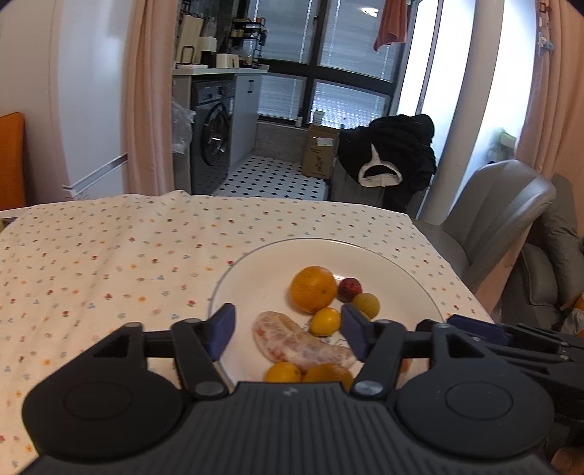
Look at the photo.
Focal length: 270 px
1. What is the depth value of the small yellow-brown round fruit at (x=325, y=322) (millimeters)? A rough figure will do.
roughly 222 mm
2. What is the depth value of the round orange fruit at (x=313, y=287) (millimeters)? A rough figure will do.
roughly 231 mm
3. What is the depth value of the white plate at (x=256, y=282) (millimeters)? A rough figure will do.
roughly 248 mm
